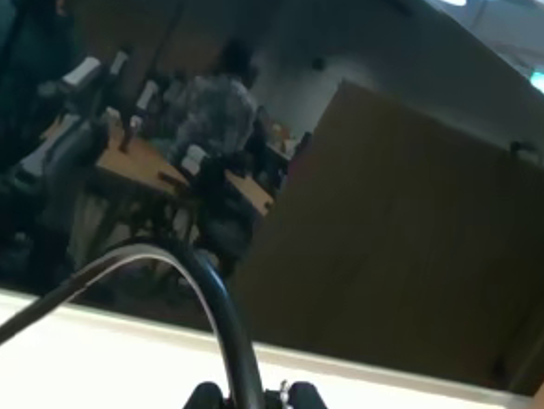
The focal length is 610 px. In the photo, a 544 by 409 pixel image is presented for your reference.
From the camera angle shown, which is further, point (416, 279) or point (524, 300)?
point (524, 300)

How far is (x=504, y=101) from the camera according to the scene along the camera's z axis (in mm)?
779

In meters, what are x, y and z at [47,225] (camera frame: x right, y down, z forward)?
(-0.210, 0.020, 0.557)

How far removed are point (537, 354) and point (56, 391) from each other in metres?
0.80

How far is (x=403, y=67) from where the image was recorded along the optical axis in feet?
2.24

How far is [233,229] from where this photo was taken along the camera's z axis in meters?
0.66

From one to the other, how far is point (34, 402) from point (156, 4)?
0.38 meters

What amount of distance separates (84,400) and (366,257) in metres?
0.38

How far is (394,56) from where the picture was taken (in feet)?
2.19

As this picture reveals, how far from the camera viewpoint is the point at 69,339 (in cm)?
55.4

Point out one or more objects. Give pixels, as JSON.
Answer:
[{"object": "black cable", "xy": [218, 305]}]

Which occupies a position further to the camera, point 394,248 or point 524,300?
point 524,300

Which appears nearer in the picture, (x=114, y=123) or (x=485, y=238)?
(x=114, y=123)

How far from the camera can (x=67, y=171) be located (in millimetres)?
546

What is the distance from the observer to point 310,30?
60.7 cm

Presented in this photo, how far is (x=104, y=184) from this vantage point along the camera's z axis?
56.9 cm

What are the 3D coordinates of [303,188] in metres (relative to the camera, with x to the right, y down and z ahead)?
(0.035, -0.018, 0.683)

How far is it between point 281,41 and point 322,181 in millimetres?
170
